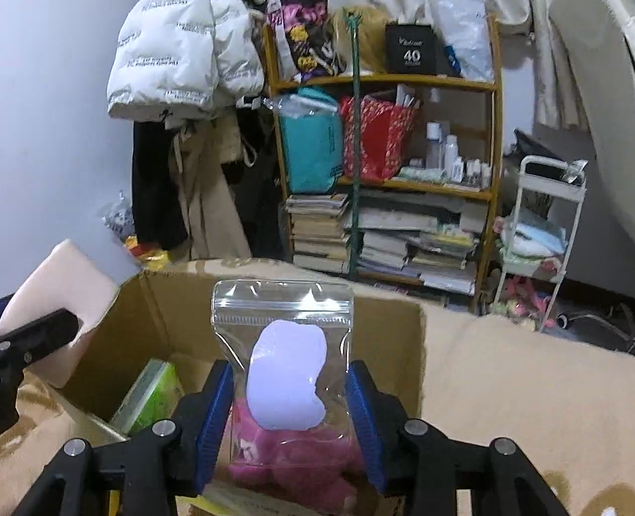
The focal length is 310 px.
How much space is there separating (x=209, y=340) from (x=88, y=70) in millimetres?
1206

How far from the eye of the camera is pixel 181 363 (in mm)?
289

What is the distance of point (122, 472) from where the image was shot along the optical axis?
5.3cm

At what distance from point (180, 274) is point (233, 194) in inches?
33.72

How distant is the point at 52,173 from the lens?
30.17 inches

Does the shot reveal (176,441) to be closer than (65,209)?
Yes

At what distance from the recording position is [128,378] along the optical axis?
9.28 inches

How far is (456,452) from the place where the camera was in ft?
0.22

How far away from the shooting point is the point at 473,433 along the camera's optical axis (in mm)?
212

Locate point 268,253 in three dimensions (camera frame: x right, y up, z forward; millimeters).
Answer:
(-186, 18, 1172)

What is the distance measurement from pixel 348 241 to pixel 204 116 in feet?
2.05

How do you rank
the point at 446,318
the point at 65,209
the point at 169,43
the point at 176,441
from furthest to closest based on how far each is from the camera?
the point at 65,209, the point at 169,43, the point at 446,318, the point at 176,441

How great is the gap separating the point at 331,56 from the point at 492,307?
3.044 feet

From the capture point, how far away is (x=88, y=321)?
0.13 m

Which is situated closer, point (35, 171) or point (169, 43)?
point (169, 43)

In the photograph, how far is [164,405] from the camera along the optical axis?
203mm

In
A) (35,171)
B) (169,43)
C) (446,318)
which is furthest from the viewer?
(35,171)

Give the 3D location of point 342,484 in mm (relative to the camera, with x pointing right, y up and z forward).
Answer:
(19, -140, 156)

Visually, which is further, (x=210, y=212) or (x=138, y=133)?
(x=210, y=212)

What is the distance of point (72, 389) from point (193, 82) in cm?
72.8

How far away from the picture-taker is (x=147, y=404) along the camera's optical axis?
18.2 centimetres

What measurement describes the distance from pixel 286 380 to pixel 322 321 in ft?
0.10

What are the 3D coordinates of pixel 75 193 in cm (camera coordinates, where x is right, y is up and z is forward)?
(-85.8, 25.9, 85.8)
